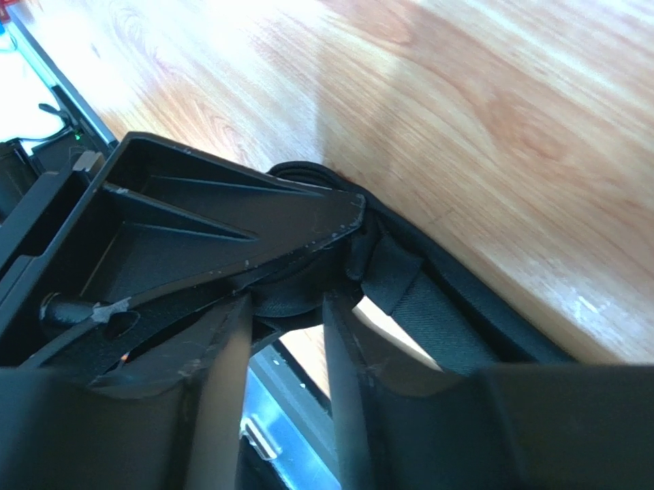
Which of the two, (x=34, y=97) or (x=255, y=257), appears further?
(x=34, y=97)

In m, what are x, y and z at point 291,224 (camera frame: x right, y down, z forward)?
(-0.011, -0.006, 0.136)

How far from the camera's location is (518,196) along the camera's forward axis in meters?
0.105

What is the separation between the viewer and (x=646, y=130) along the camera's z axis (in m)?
0.079

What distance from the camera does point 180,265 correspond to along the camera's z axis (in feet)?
0.418

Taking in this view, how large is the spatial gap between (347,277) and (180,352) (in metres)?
0.078

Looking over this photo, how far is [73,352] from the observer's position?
0.101 meters

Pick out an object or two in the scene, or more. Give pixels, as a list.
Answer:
- tie [432,307]

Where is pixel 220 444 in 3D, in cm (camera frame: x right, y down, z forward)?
(-2.0, 3.7, 7.9)

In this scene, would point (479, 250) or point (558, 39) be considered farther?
point (479, 250)

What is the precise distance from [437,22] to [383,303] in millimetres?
87

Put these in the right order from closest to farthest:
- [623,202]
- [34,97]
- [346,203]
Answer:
1. [623,202]
2. [346,203]
3. [34,97]

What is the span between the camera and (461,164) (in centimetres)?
11.2

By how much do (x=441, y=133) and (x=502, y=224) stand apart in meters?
0.027

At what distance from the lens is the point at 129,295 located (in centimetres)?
12.1

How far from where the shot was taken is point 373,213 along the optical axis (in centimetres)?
14.5

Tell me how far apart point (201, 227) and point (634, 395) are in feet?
0.383

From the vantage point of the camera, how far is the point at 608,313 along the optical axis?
104mm
